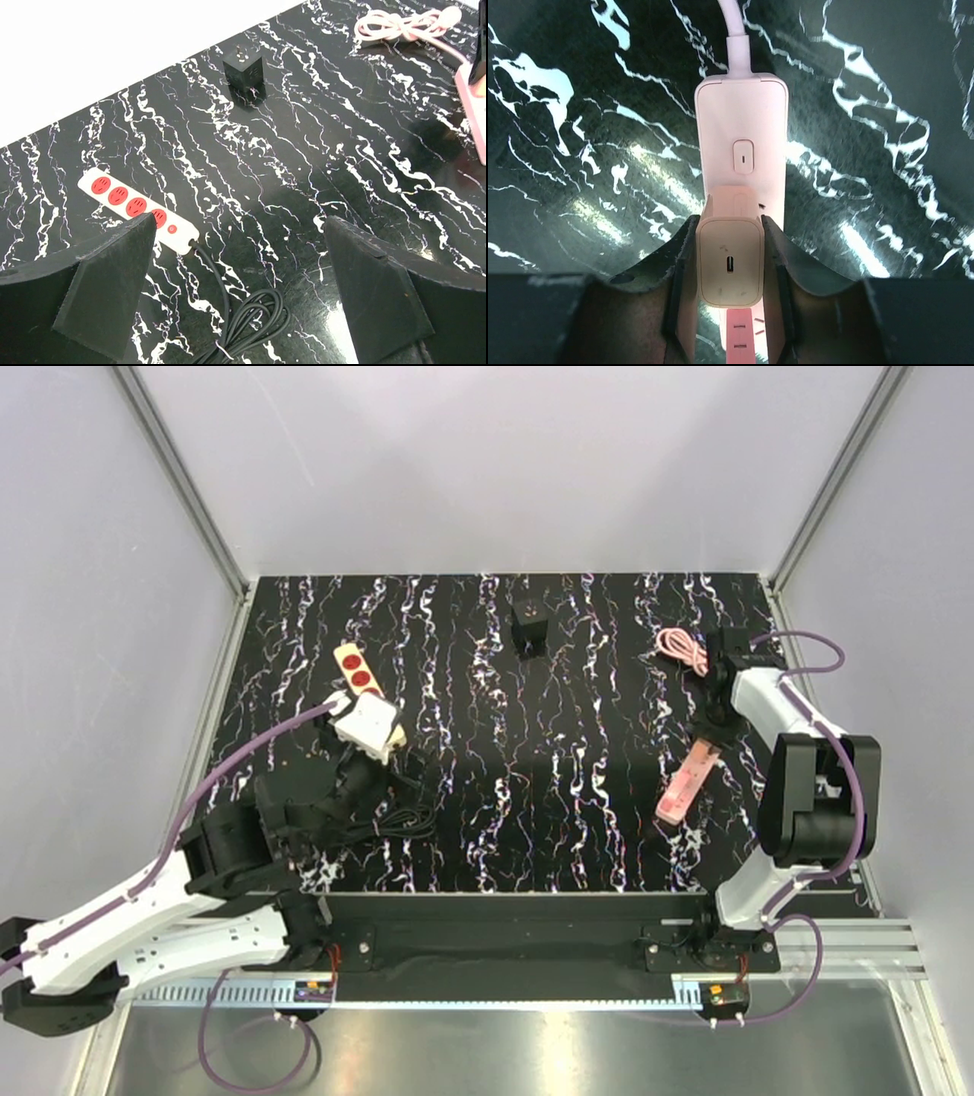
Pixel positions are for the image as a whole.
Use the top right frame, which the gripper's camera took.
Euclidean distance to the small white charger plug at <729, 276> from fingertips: 0.030 m
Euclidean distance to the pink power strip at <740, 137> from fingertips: 0.043 m
